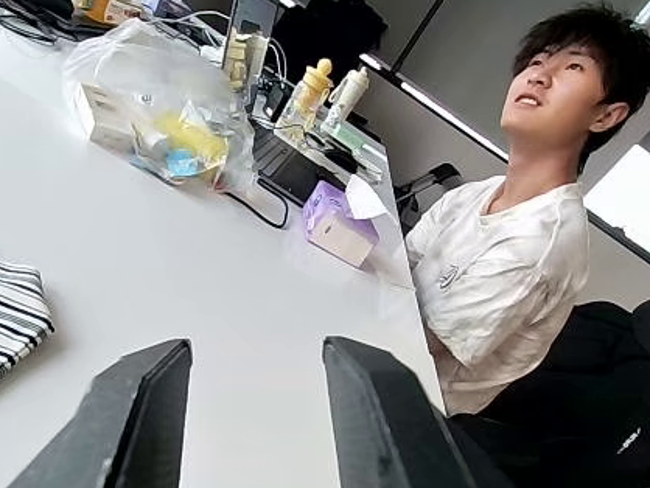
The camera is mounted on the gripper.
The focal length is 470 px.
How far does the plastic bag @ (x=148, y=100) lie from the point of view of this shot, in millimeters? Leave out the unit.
592

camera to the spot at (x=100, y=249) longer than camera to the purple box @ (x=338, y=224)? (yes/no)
no

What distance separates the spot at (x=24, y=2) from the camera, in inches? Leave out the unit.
30.9

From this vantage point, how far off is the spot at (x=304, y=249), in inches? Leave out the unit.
26.4

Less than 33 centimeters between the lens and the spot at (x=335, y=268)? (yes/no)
no

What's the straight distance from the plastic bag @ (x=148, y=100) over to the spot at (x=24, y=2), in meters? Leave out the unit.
0.399

